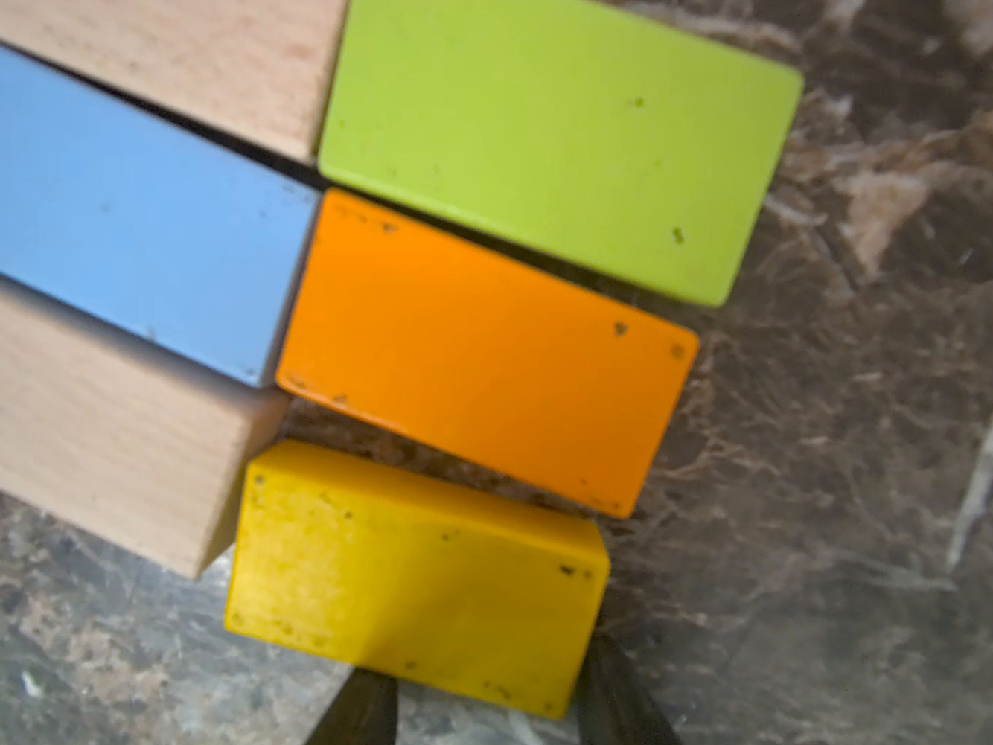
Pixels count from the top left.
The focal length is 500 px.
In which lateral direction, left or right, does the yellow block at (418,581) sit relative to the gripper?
It's left for the yellow block at (418,581).

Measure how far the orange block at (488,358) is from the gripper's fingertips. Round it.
I'd put it at 6 centimetres.

